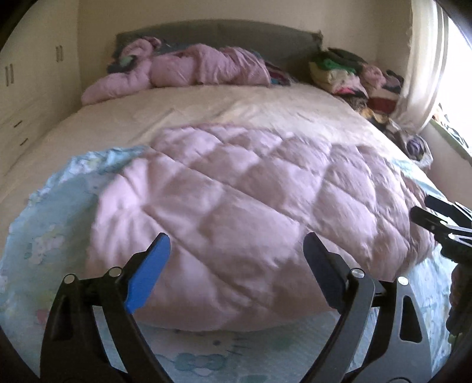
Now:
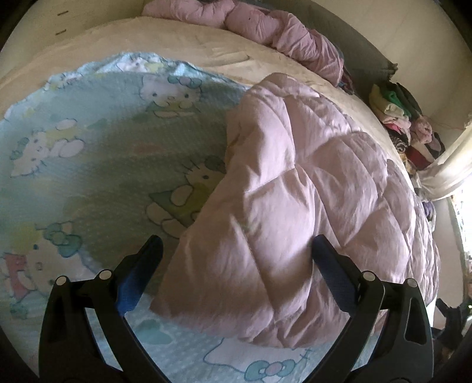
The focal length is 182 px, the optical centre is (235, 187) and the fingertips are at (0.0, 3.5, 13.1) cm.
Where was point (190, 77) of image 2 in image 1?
[118, 161]
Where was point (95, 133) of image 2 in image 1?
[68, 228]
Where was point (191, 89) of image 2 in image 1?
[115, 173]
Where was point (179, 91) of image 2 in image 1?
[109, 178]
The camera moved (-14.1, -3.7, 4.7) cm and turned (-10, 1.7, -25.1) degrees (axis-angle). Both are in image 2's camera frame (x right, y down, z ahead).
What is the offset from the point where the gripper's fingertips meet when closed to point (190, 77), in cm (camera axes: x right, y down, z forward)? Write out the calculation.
Match in image 1: (118, 161)
Lens distortion: too large to triangulate
Estimated depth ~ 23.3 cm
Right of the camera ~ -6.9 cm
Down from the camera ~ -16.6 cm
From the fingertips = (right, down, depth) - fingertips = (-6.9, -16.6, 23.3) - (0.0, 3.5, 13.1) = (-6.9, -20.1, 10.2) cm
Between the fingers? no
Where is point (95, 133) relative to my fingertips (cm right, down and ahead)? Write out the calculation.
Match in image 1: (68, 228)
Lens distortion: too large to triangulate
Estimated depth ~ 15.6 cm
Right of the camera ~ -16.2 cm
Down from the camera ~ -6.3 cm
From the fingertips = (right, down, depth) - fingertips = (-16.2, -6.3, 15.6) - (0.0, 3.5, 13.1) = (-16.2, -9.8, 2.5) cm
Between the fingers? no
